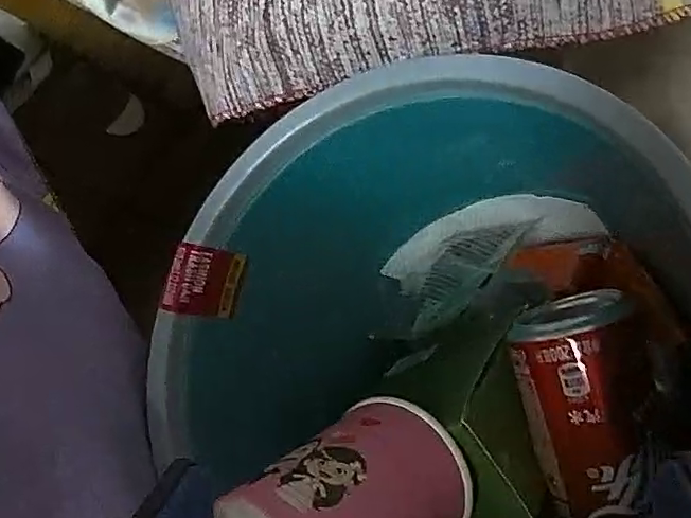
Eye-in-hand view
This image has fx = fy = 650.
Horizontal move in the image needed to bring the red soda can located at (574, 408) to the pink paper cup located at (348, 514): left.
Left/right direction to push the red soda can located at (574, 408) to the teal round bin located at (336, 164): left.
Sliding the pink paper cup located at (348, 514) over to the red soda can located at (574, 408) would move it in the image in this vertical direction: up.
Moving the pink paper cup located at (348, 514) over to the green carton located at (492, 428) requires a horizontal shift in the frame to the right.
